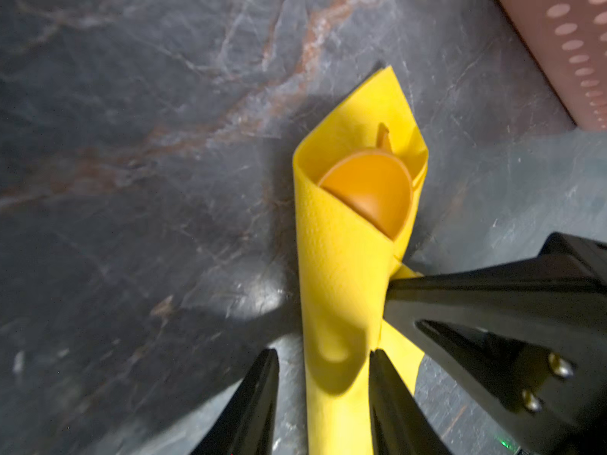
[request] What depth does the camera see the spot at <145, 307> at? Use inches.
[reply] 3.1 inches.
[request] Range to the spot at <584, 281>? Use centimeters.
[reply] 9.0 centimeters.
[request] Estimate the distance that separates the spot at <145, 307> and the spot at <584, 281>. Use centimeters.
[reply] 15.5 centimeters.
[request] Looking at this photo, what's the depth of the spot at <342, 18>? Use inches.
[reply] 3.5 inches.
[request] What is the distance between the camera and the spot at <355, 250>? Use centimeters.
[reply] 8.4 centimeters.
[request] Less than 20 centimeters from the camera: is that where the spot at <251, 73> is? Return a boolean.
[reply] True
